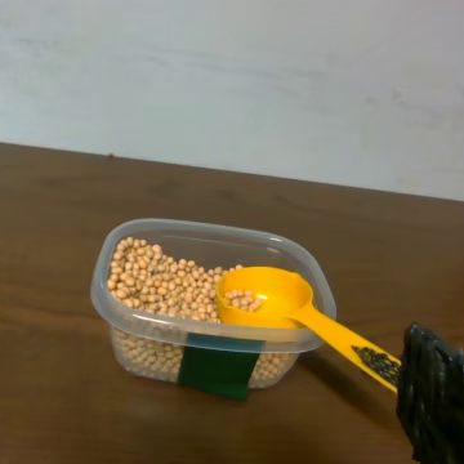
The yellow spoon is located 22.3 centimetres from the end effector's fingertips.
The separation between the fingertips and the green label measures 17.9 centimetres.
